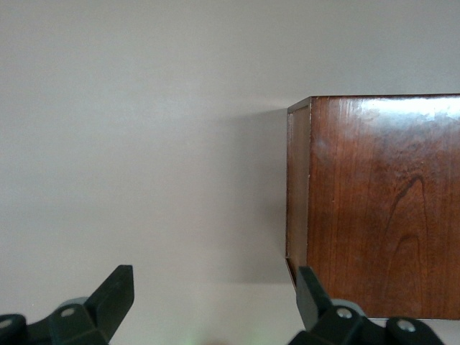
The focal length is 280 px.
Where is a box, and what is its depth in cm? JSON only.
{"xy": [374, 215], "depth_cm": 41.0}
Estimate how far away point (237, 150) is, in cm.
61.5
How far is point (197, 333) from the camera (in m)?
0.690
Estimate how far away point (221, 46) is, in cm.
58.2
